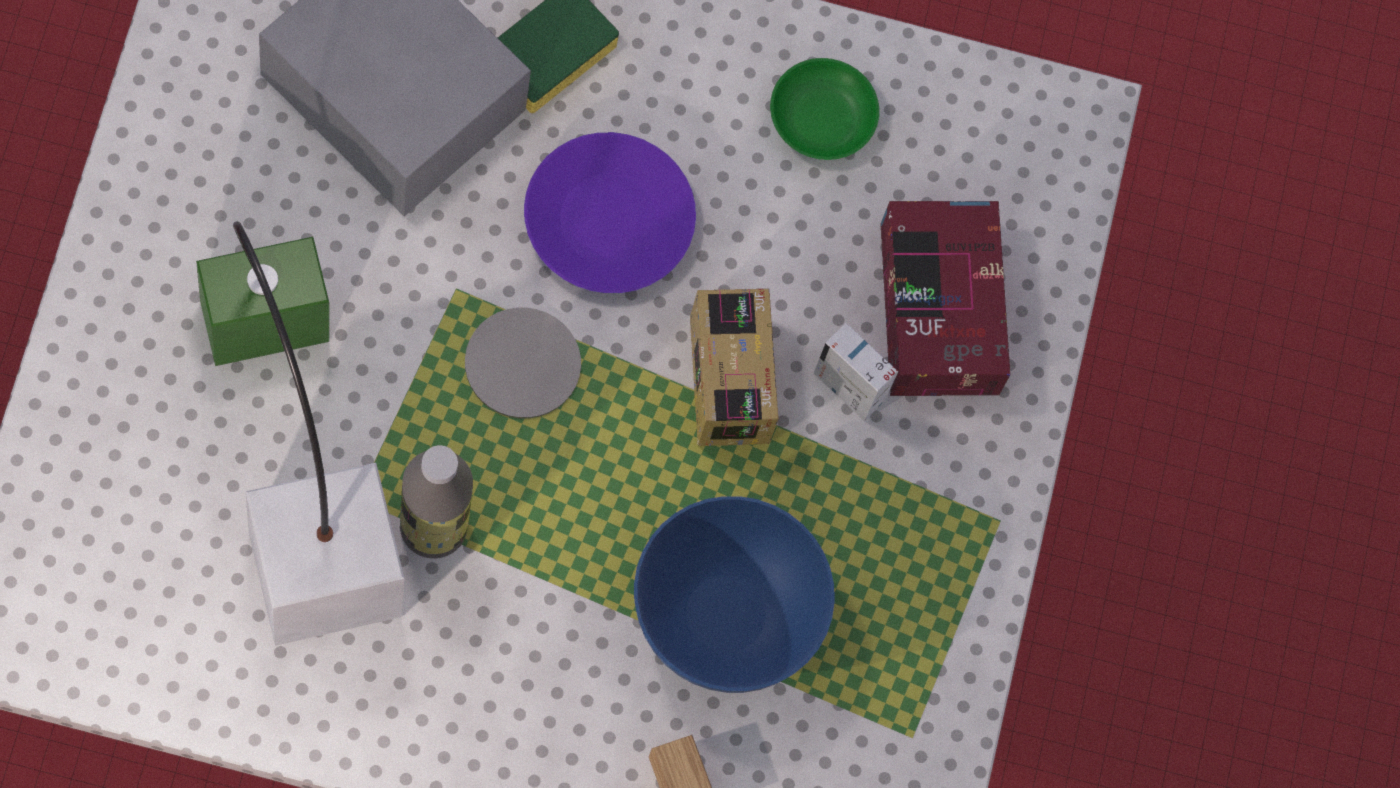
The distance separating the bottle at (435, 502) and the bowl at (824, 108) is roughly 0.58 meters.
Seen from the camera, the bottle at (435, 502) lies at a depth of 3.08 meters.
The range from the camera to the box at (945, 298) is 3.28 meters.
